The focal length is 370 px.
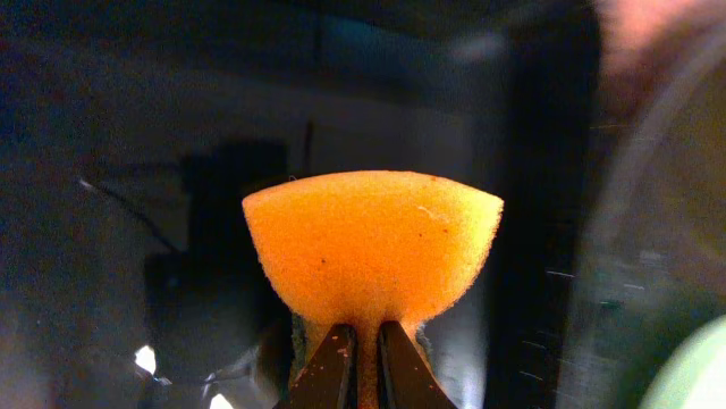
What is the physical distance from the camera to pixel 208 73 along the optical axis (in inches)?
4.23

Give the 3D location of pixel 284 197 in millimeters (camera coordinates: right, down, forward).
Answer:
(-19, -2, 87)

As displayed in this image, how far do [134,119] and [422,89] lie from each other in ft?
0.300

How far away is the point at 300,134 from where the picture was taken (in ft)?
0.388

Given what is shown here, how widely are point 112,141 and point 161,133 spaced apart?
0.012 meters

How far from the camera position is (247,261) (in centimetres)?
11.6

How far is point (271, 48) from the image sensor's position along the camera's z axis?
0.371 feet

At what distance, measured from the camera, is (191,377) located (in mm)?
113

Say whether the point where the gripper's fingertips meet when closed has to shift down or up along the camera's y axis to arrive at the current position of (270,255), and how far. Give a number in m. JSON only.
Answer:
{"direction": "up", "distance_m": 0.022}

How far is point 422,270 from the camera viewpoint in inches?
3.42

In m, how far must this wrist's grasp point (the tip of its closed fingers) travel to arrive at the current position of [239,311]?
0.044

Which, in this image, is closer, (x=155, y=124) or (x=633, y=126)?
(x=155, y=124)

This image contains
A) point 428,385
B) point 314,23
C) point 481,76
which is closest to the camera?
point 428,385

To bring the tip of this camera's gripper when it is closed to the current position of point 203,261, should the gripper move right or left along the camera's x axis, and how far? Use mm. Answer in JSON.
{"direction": "left", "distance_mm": 48}

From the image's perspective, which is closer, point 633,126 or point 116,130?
point 116,130

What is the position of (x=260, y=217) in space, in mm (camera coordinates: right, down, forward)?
(-26, 3, 89)

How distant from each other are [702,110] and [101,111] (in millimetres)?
256

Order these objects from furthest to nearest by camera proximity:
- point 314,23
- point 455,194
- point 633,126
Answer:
point 633,126
point 314,23
point 455,194

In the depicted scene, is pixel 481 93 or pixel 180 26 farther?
pixel 481 93

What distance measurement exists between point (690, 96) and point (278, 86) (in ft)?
0.646

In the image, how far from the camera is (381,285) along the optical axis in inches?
3.37

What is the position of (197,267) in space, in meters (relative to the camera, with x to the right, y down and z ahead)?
(-0.051, 0.019, 0.111)

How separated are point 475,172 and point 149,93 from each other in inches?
4.39

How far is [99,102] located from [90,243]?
0.127 ft

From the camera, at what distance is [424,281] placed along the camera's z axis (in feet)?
0.286

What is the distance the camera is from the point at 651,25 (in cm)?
17.1

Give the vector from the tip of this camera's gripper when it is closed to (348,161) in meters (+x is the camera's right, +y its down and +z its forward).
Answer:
(-0.005, -0.048, 0.029)
